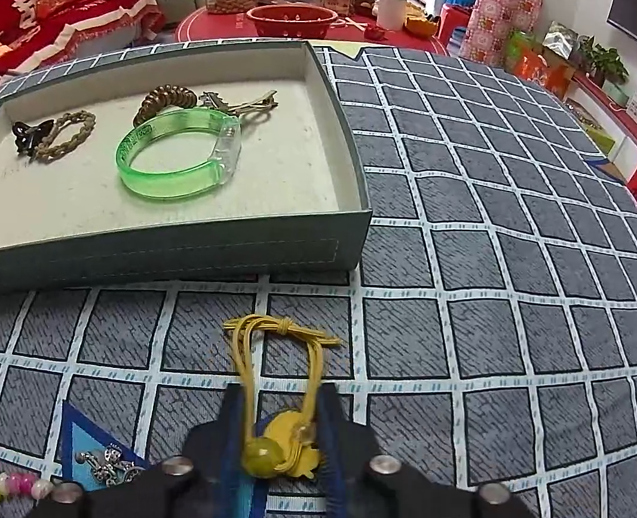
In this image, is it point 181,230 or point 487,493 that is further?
point 181,230

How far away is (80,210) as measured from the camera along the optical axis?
173 mm

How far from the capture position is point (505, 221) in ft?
0.644

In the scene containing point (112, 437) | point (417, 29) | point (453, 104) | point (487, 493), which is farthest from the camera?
point (417, 29)

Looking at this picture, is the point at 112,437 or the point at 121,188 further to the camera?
the point at 121,188

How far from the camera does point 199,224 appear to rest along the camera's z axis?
0.414 feet

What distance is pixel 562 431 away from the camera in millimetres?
121

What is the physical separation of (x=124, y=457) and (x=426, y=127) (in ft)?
0.895

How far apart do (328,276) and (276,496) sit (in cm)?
9.3

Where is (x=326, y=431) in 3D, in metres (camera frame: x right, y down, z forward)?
(0.003, 0.047, 0.094)

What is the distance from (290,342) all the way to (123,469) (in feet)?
0.258

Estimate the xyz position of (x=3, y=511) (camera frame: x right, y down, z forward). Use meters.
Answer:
(-0.121, 0.095, 0.077)

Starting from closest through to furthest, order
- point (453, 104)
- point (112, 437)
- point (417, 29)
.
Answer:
point (112, 437) < point (453, 104) < point (417, 29)

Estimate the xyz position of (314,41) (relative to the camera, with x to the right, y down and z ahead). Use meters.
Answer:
(0.002, -0.251, 0.370)

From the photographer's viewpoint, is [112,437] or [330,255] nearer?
[112,437]

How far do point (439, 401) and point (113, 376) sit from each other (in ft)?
0.419

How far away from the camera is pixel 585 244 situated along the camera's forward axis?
197 mm

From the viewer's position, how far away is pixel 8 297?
0.138 m

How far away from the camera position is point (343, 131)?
0.181 meters

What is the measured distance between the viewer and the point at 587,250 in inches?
7.62

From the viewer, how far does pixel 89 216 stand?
170 millimetres

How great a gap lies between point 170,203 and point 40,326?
0.297 ft

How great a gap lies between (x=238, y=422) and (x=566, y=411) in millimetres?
141
